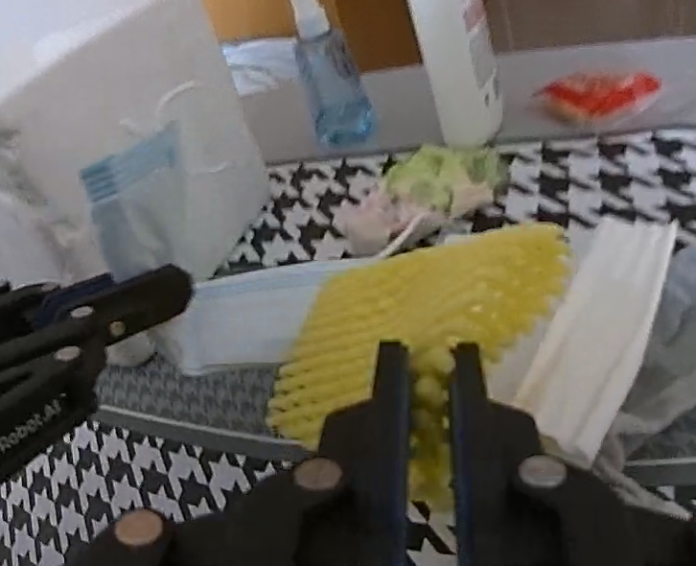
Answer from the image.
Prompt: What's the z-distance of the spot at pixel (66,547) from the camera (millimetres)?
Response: Its depth is about 231 mm.

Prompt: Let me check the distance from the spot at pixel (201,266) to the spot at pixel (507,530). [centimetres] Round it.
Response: My estimate is 30 cm.

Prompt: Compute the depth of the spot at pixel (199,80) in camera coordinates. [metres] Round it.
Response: The spot at pixel (199,80) sits about 0.33 m away.

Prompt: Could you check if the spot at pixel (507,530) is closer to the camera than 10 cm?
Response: Yes

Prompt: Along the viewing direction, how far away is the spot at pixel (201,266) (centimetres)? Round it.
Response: About 35 cm from the camera.

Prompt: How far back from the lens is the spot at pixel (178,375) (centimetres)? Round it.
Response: Roughly 30 cm.

